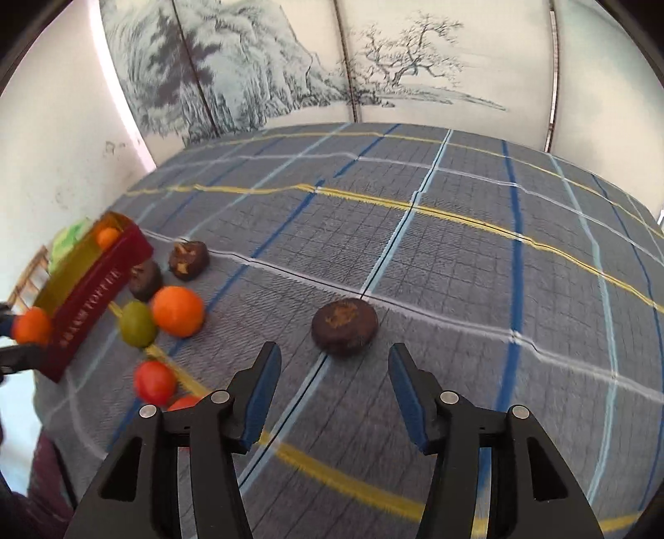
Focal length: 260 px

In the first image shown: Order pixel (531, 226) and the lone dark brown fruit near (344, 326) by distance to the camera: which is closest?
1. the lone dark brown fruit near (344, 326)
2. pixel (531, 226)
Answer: 1
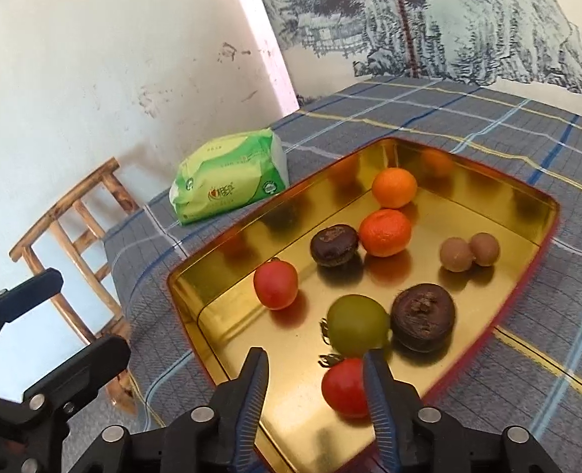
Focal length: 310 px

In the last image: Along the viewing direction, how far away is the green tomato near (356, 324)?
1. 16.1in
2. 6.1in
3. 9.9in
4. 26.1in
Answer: 2
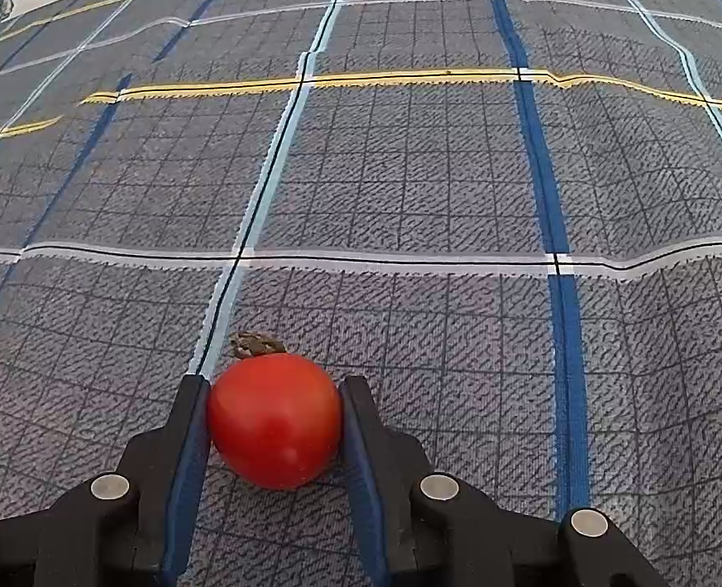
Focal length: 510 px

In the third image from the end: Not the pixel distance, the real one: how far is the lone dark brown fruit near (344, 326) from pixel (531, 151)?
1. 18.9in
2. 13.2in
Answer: 1
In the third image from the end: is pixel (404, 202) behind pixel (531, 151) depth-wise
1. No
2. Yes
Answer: 1
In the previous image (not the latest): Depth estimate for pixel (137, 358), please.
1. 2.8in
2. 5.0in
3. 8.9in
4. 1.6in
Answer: 3
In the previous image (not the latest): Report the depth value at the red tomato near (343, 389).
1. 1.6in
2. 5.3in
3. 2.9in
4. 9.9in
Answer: 2
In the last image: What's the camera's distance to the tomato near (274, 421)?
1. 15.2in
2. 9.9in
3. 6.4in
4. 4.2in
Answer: 4
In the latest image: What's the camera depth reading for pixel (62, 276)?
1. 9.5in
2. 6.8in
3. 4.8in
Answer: 2
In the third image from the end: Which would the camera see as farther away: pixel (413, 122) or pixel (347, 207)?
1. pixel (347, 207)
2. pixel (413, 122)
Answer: 2
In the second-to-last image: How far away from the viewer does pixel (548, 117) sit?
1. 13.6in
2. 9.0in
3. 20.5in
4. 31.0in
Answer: 1
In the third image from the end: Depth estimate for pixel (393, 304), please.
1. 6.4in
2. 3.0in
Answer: 1
